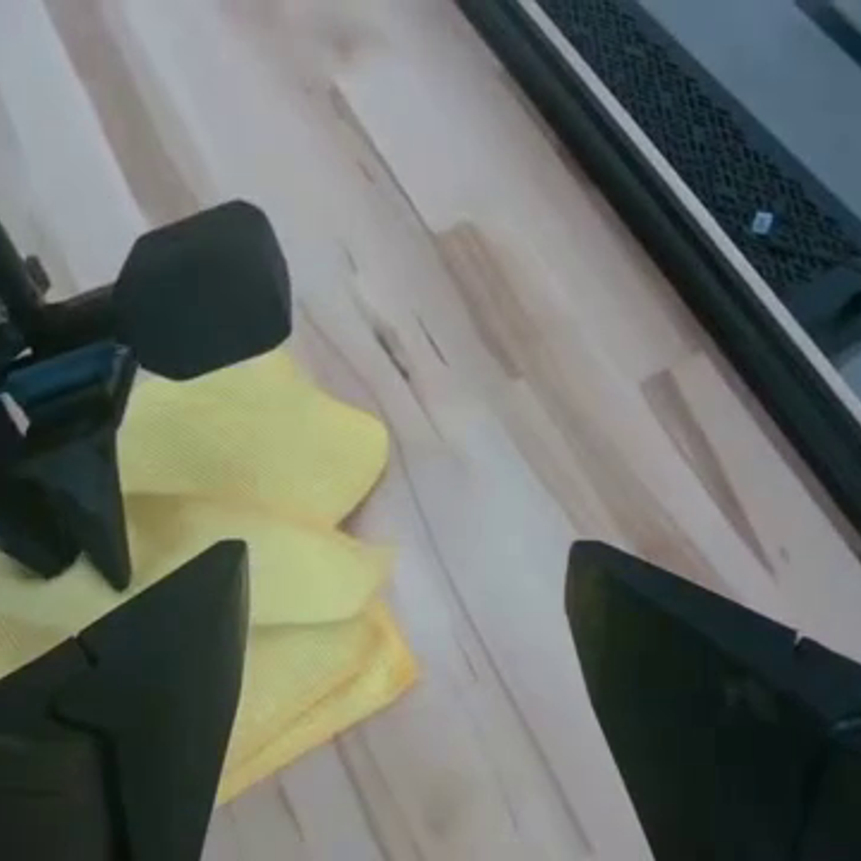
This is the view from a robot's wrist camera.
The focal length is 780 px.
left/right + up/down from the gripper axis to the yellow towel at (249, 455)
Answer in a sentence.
In the end effector's frame, pointing the fingers straight at the yellow towel at (249, 455) calls for a shift of 4.8 cm left and 7.1 cm down.
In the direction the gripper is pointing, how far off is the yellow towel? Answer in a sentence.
The remaining forward travel before the fingers are even with the yellow towel is 21.9 cm.
